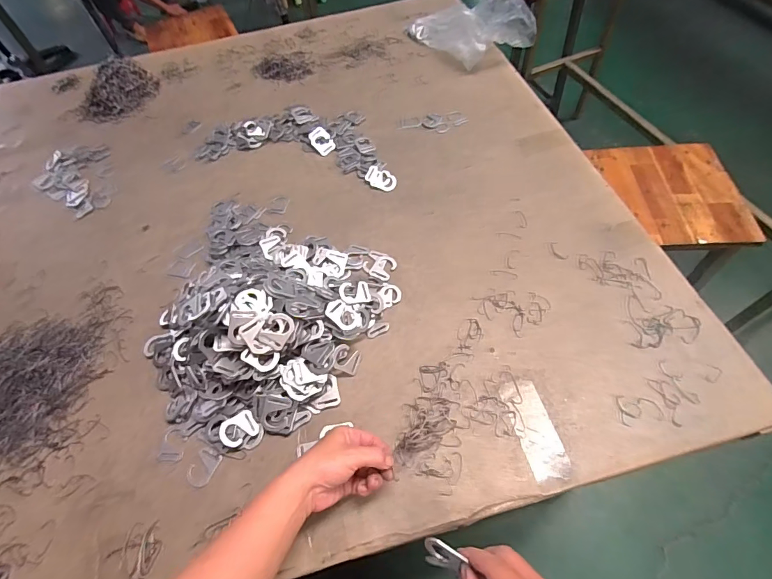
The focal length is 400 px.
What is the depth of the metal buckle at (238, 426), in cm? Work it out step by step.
Opposite edges: (222, 444), (259, 423)
True size ≈ 5.4 cm
Apparent size = sqrt((259 - 222)^2 + (444 - 423)^2) = 43 px
Distance from the camera = focal length * true size / apparent size = 400 * 5.4 / 43 = 50.2 cm
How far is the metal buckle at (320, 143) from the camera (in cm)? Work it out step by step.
Opposite edges: (312, 130), (331, 152)
True size ≈ 5.8 cm
Apparent size = sqrt((331 - 312)^2 + (152 - 130)^2) = 29 px
Distance from the camera = focal length * true size / apparent size = 400 * 5.8 / 29 = 80.0 cm
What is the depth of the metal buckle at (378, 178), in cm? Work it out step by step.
Opposite edges: (366, 172), (395, 186)
True size ≈ 6.1 cm
Apparent size = sqrt((395 - 366)^2 + (186 - 172)^2) = 32 px
Distance from the camera = focal length * true size / apparent size = 400 * 6.1 / 32 = 76.2 cm
